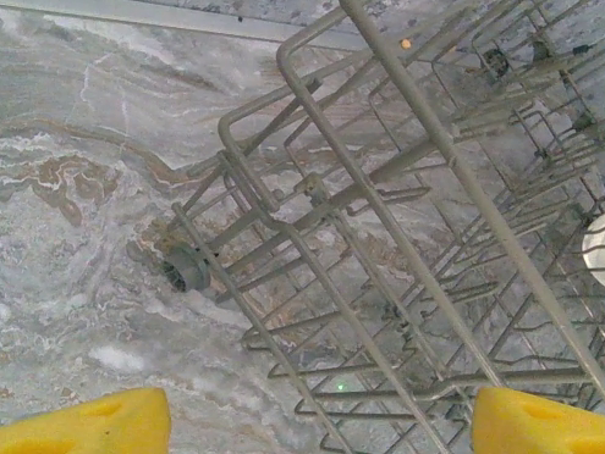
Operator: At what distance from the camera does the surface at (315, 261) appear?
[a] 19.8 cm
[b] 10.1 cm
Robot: [a]
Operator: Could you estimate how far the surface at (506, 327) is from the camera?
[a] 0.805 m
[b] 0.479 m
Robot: [b]
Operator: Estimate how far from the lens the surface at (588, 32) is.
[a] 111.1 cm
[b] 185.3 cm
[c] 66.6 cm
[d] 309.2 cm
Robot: [c]
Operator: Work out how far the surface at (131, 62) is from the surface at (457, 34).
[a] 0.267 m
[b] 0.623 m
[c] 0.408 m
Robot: [c]
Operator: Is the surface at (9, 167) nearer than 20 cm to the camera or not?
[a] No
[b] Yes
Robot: [a]
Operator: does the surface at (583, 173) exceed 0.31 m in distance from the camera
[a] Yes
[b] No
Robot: [a]
